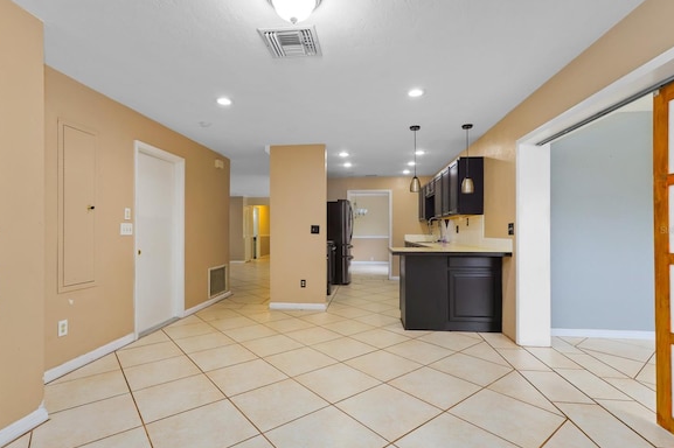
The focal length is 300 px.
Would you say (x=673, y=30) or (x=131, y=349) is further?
(x=131, y=349)

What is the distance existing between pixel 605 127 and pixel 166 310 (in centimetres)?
551

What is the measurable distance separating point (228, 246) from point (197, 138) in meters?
1.98

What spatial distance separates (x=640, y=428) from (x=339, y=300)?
3.77 m

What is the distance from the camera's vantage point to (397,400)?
203cm

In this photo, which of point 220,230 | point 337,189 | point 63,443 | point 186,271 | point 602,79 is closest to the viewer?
point 63,443

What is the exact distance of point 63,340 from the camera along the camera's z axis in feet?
7.80

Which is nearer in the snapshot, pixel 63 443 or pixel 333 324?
pixel 63 443

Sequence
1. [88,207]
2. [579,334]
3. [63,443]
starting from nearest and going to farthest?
1. [63,443]
2. [88,207]
3. [579,334]

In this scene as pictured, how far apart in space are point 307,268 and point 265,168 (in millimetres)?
2822

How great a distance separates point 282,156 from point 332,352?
114 inches

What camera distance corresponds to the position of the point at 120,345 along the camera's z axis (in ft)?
9.63

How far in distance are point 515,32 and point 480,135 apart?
231 centimetres

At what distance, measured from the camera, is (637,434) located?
5.66 feet

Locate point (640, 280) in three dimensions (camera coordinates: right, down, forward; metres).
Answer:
(3.13, 0.59, 3.23)

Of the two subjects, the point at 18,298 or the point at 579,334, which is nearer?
the point at 18,298

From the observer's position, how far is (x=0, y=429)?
1542mm

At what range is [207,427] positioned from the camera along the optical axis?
1.72 meters

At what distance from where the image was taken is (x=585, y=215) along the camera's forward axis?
10.9ft

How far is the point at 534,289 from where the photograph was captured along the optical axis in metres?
3.02

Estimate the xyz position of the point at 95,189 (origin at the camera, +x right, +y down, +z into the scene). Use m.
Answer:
(-2.20, -0.31, 2.69)

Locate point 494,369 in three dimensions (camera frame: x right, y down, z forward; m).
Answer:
(1.30, 1.21, 2.53)

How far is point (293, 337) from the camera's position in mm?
3274
